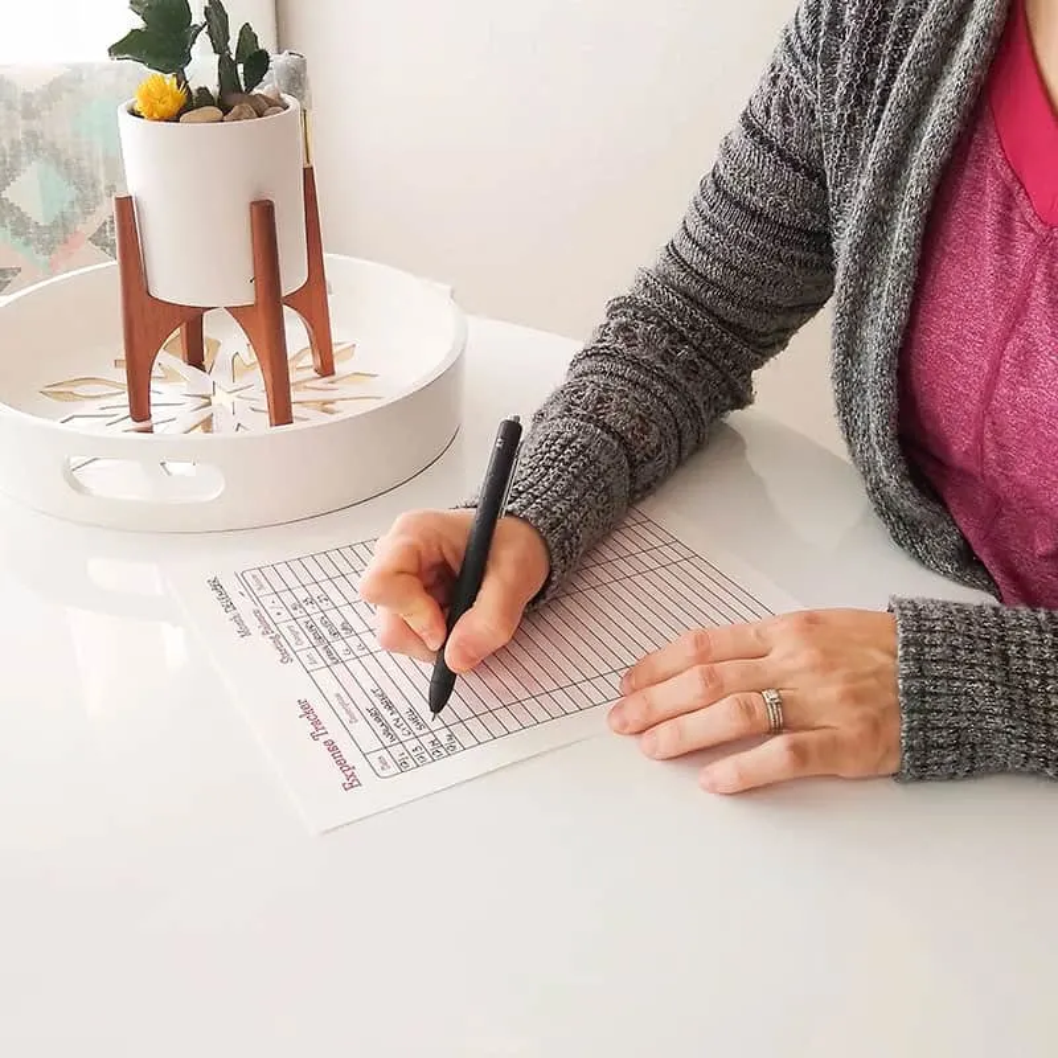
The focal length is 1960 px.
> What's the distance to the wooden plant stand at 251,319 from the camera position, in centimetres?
108.1
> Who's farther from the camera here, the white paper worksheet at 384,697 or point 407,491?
point 407,491
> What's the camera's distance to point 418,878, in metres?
0.807
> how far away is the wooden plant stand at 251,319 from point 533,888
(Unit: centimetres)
41.2
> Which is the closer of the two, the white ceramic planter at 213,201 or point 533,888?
point 533,888
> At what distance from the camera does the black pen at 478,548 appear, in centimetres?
92.6
